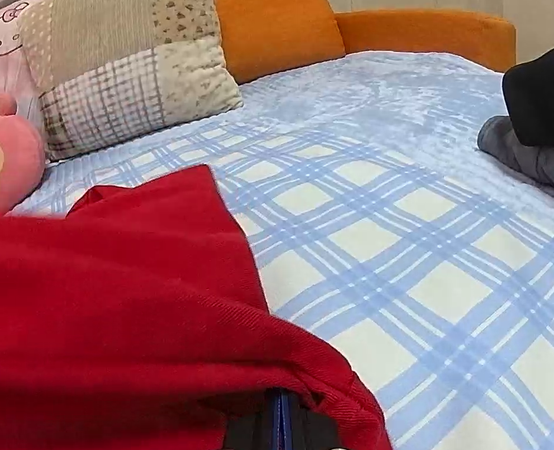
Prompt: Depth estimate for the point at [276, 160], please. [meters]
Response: roughly 0.300 meters

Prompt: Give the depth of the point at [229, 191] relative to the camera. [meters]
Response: roughly 0.267 meters

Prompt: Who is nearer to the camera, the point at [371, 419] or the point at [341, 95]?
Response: the point at [371, 419]

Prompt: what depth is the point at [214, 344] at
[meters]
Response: roughly 0.105 meters

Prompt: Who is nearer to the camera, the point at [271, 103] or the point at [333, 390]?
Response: the point at [333, 390]

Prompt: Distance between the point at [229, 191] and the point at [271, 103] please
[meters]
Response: roughly 0.436 meters

